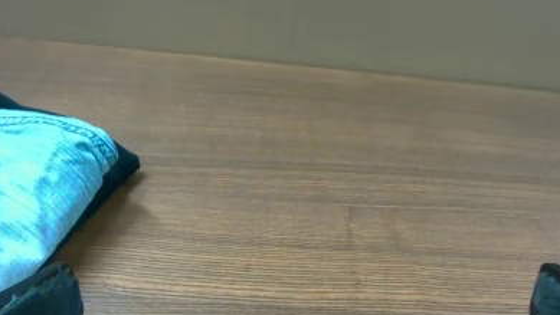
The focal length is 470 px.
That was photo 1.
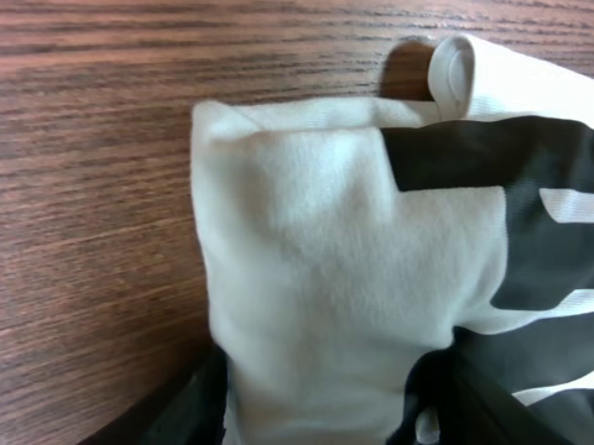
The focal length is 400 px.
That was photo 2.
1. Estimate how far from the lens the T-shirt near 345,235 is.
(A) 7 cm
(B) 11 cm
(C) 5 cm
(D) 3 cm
(A) 7 cm
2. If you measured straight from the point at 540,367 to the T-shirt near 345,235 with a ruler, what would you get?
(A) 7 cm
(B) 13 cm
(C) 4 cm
(A) 7 cm
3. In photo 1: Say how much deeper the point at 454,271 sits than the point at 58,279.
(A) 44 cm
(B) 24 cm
(B) 24 cm
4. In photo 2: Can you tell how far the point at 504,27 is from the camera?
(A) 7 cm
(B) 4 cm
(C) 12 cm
(C) 12 cm
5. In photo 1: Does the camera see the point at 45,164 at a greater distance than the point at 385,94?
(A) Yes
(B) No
(B) No
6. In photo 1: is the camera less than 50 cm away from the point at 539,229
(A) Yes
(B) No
(A) Yes
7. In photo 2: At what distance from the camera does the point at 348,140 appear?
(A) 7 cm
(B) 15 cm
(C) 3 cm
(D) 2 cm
(A) 7 cm
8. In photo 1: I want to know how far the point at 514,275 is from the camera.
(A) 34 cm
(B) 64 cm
(A) 34 cm
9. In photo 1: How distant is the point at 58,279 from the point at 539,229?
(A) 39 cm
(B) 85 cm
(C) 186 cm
(A) 39 cm
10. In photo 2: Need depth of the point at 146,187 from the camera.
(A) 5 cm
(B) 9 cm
(B) 9 cm
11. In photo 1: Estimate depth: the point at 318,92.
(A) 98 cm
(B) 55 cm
(B) 55 cm
